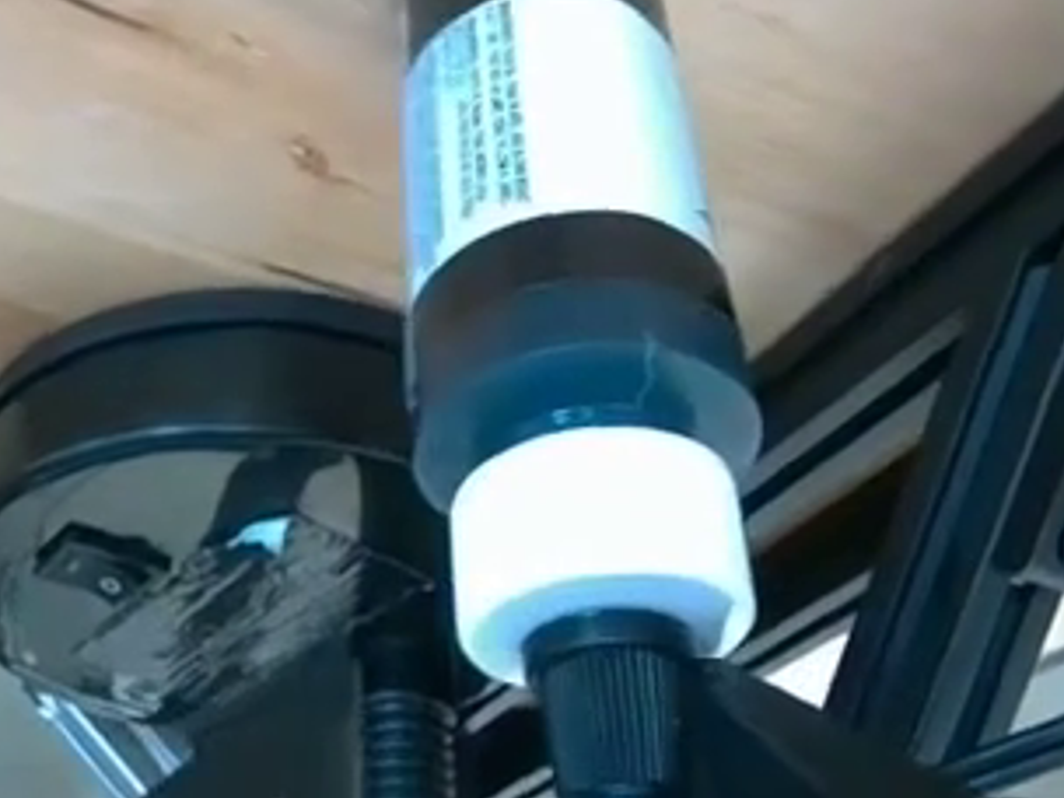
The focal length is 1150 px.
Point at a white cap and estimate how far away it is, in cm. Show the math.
Pixel: (593, 516)
Opposite edges: (452, 571), (739, 528)
Apparent size = √((739 − 452)² + (571 − 528)²) = 290 px
True size ≈ 2.7 cm
Depth = focal length × true size ÷ apparent size = 1150 × 2.7 ÷ 290 = 10.7 cm
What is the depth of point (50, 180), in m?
0.177
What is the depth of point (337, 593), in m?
0.226
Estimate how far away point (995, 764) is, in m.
0.171
